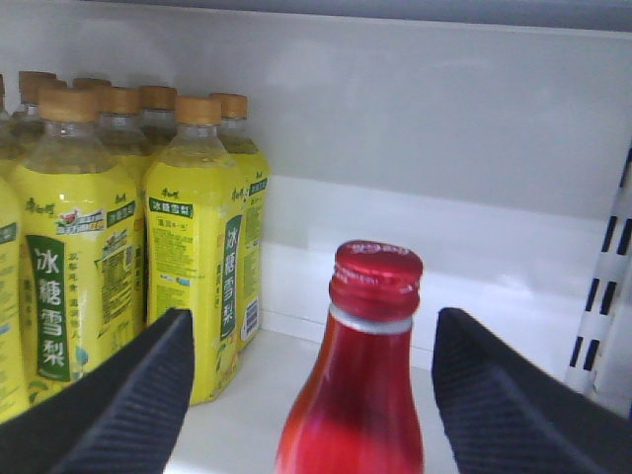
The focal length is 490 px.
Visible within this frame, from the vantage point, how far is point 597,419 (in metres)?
0.072

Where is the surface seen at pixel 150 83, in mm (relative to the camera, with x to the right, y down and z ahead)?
(-145, -123, 436)

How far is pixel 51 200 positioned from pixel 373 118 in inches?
9.29

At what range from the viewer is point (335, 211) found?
0.413 meters

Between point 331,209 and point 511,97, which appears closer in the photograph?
point 511,97

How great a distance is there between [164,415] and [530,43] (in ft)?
1.140

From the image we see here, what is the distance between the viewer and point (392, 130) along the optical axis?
384 mm

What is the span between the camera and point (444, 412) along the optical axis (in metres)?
0.112

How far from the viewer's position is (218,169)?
32.1 cm

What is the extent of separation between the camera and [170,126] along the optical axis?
0.382 meters

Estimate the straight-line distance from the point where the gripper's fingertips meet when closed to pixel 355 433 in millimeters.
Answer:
31

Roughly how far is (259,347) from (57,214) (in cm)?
23.6

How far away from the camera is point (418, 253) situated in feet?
1.313

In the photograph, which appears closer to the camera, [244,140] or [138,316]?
[138,316]

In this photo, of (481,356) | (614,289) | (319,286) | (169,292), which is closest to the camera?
(481,356)

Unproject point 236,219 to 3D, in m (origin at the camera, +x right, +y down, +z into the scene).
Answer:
(-0.055, -0.001, 0.347)

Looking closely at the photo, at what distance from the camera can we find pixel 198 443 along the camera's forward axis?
1.115ft

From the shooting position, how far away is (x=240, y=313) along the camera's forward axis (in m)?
0.396

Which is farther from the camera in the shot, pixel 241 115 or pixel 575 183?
pixel 241 115

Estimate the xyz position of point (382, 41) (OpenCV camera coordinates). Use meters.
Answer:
(0.053, -0.137, 0.374)

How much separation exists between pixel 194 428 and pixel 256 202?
6.87 inches

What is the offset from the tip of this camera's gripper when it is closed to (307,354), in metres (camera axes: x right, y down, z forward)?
(-0.006, 0.092, 0.325)

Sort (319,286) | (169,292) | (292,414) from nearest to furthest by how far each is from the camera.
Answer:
(292,414)
(169,292)
(319,286)

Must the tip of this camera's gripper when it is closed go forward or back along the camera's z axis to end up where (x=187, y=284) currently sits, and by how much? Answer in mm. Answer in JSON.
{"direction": "forward", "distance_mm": 205}

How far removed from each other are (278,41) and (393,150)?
0.421ft

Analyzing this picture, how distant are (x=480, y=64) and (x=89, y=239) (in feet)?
0.944

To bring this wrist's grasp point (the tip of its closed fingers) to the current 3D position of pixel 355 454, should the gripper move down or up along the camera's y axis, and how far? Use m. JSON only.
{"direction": "down", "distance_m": 0.033}
